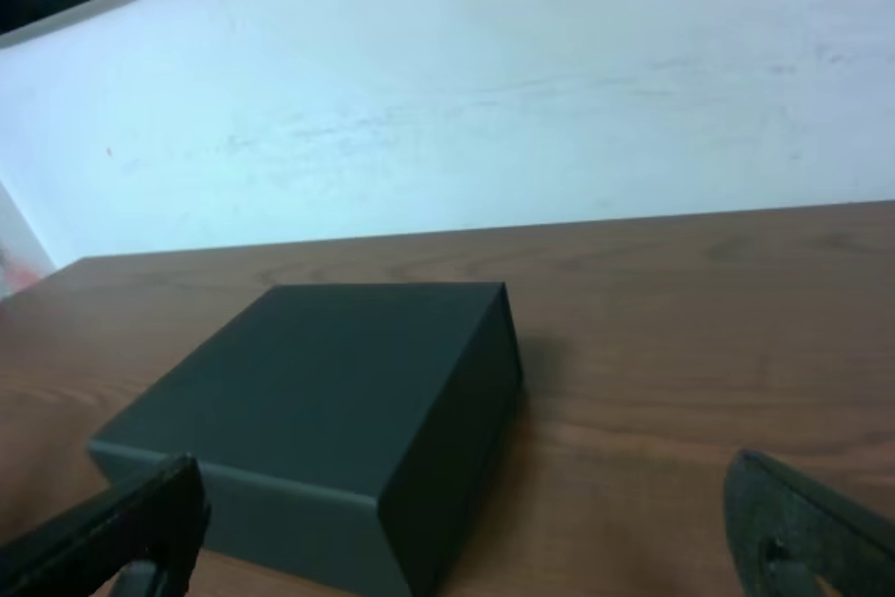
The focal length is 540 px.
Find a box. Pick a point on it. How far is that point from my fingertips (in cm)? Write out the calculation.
Where the fingertips would meet: at (454, 494), depth ≈ 9.5 cm
Box: at (337, 407), depth ≈ 28.1 cm
Ahead = object depth − fingertip depth = 28.1 − 9.5 = 18.6 cm
Right of the fingertips ≈ -6.2 cm
Down from the fingertips ≈ 2.3 cm
Straight-line distance = √(ahead² + right² + down²) = √(18.6² + (-6.2)² + 2.3²) = 19.7 cm
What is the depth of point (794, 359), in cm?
35.4
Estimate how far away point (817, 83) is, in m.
0.490
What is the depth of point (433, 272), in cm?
58.9
